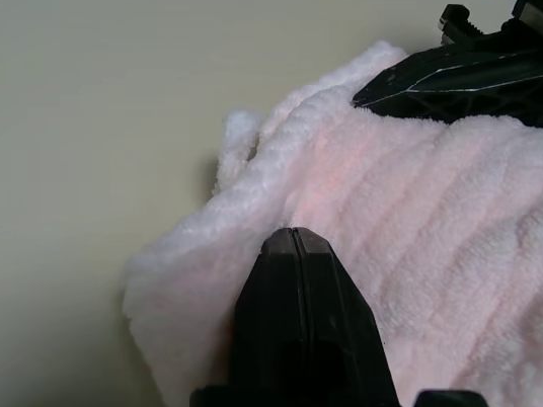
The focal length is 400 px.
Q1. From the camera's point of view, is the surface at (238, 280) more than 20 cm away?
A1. No

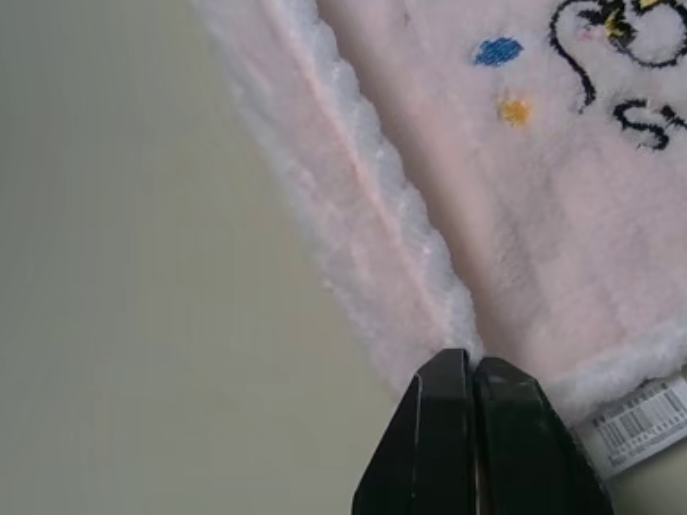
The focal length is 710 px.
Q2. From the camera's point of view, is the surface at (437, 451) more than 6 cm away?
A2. Yes

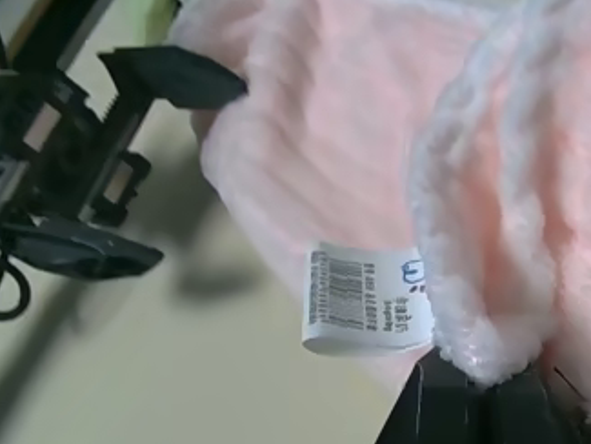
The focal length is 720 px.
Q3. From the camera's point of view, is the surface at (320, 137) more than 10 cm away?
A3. Yes

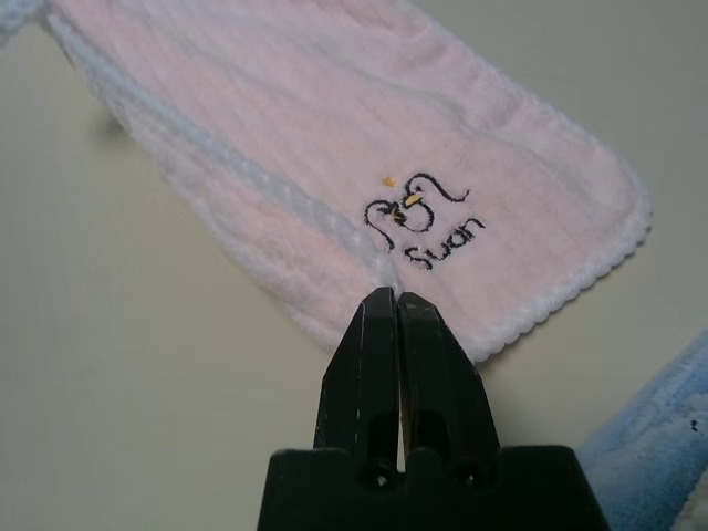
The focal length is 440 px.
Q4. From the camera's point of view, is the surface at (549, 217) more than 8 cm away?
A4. Yes

